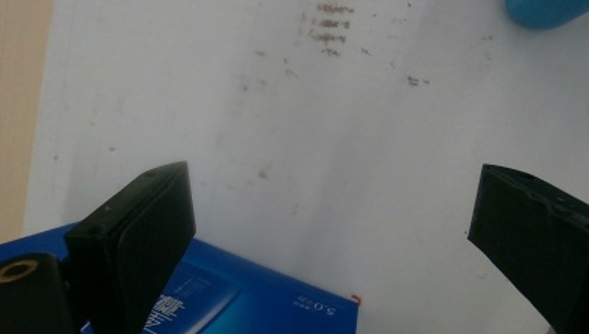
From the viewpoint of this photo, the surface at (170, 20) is 28.7 centimeters away.
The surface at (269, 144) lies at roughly 28.1 centimeters from the camera.
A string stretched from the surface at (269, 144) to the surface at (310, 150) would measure 3.7 centimeters.
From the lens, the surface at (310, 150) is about 27.3 centimeters away.
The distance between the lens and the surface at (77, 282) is 6.5 centimeters.
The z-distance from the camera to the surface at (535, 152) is 23.6 centimeters.
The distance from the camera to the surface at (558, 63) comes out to 22.6 centimeters.
